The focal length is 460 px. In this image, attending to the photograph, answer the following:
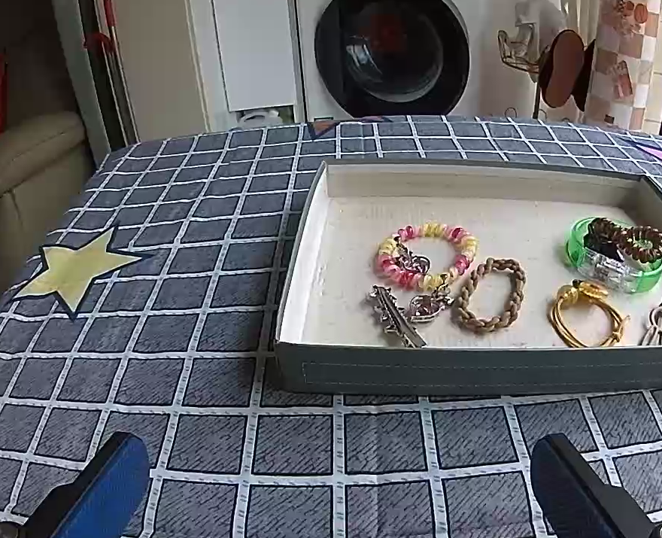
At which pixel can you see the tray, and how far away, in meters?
(522, 372), 0.205 meters

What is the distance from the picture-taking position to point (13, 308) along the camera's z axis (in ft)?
0.995

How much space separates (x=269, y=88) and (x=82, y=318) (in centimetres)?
132.8

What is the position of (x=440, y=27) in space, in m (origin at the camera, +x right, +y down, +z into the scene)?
(0.299, -0.678, 1.147)

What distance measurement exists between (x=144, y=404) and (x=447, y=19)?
124.6cm

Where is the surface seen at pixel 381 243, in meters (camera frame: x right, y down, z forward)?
(0.035, -0.018, 0.328)

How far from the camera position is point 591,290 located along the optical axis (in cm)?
25.2

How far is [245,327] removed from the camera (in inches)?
10.73

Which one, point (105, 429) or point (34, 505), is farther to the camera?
point (105, 429)

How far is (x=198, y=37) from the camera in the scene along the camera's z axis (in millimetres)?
1109

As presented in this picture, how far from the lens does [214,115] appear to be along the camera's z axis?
1.297m

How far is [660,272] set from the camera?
10.22 inches

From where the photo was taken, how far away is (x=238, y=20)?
131.2 cm

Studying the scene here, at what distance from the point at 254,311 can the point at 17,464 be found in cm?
17.2

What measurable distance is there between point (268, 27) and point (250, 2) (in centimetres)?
10.2

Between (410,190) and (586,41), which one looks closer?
(410,190)

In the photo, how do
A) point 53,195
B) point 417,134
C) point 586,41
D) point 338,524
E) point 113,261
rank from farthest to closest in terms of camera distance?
point 586,41
point 53,195
point 417,134
point 113,261
point 338,524

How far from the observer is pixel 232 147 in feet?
1.674
